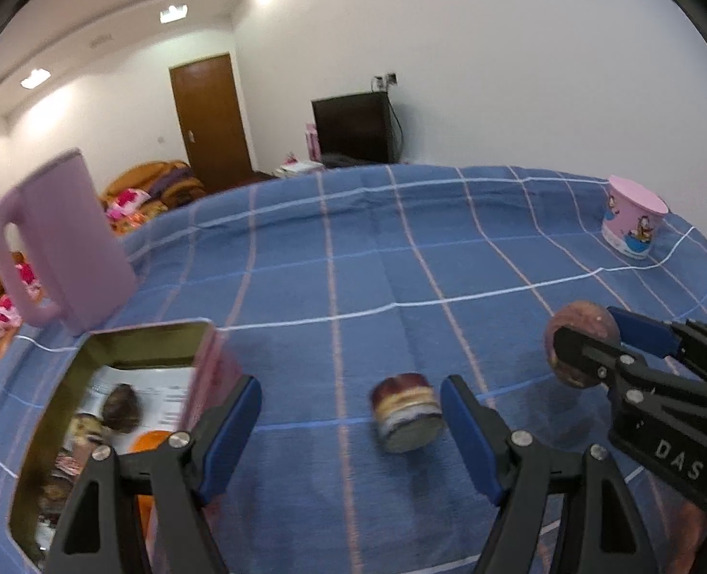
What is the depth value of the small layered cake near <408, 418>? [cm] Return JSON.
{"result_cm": 12}
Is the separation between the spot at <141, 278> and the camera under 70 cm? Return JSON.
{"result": true}
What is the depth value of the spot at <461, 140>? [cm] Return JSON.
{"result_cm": 120}
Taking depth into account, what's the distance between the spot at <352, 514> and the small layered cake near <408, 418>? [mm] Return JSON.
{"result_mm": 56}
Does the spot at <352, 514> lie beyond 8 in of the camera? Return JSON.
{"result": false}
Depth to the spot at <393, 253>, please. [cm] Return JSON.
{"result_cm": 30}
